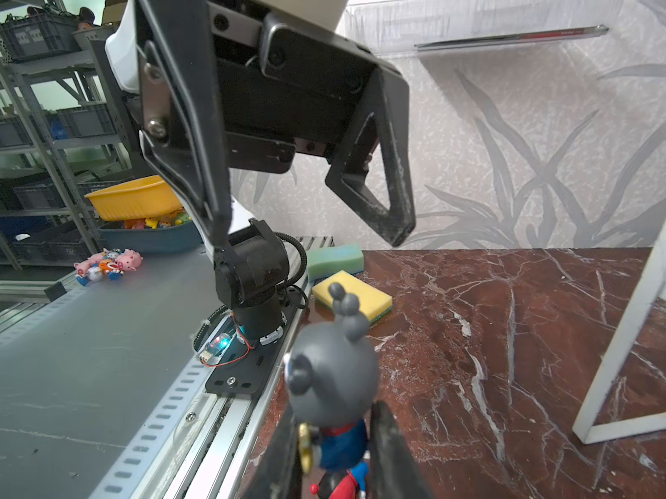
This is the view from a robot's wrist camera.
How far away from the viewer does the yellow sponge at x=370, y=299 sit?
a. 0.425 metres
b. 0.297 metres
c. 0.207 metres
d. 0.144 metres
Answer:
a
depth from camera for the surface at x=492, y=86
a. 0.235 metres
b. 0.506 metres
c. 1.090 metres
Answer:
b
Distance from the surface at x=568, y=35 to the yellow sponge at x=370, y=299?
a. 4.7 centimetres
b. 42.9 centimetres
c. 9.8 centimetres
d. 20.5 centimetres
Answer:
b
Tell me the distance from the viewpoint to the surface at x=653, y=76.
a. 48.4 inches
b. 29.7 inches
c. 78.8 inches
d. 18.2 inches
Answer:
d
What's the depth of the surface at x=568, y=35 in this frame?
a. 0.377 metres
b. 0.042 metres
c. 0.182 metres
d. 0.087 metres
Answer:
a
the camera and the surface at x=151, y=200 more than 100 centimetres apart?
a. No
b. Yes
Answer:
a
